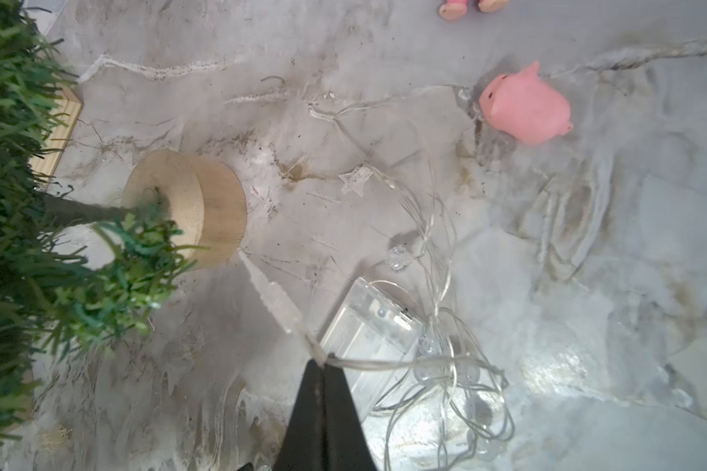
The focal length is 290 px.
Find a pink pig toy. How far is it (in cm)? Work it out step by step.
Position in the image: (526, 109)
Edges: (512, 73), (538, 143)
Apparent span = sqrt((538 - 512)**2 + (143 - 73)**2) = 75 px
Actual span ~ 3.9 cm
Distance = focal length * actual span / apparent span = 290 * 3.9 / 75 = 15.1 cm
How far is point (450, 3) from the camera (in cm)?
18.9
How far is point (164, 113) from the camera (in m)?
0.306
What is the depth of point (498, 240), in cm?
18.4
